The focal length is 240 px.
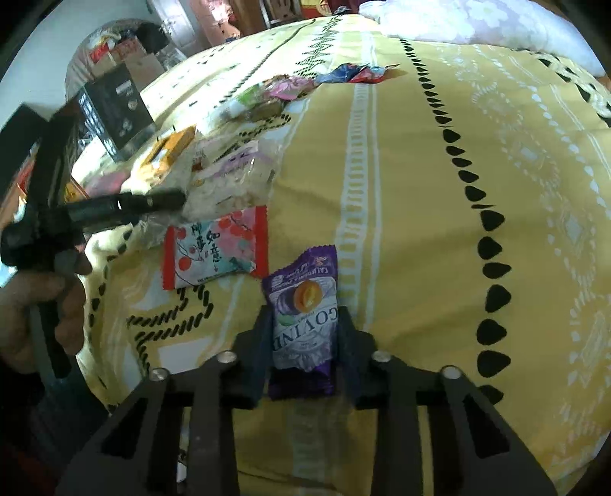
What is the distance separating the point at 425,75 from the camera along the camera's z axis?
0.762 feet

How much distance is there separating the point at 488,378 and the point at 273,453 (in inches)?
4.54

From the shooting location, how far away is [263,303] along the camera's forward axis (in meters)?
0.13

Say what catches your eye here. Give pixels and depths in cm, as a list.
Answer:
- bedspread (420, 191): 14.4 cm
- red-edged floral packet (214, 250): 14.5 cm
- purple snack packet (304, 313): 11.0 cm

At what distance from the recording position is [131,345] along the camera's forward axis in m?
0.13

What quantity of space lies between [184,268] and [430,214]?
0.17 meters

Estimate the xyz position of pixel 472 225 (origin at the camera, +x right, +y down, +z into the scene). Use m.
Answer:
(0.106, -0.018, 0.120)

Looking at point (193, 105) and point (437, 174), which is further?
point (193, 105)

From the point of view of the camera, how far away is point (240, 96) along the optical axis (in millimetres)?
233

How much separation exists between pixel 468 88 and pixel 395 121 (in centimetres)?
16.6

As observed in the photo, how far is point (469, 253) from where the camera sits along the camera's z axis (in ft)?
0.37

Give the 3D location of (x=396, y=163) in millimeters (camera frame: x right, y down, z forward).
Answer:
(70, -70, 162)

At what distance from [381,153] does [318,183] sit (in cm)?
6.0

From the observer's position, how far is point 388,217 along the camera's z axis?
5.51 inches

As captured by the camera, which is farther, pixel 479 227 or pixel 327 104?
pixel 327 104

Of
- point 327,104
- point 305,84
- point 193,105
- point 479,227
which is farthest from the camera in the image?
point 193,105

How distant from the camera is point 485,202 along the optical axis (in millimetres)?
125

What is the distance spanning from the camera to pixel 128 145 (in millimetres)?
305
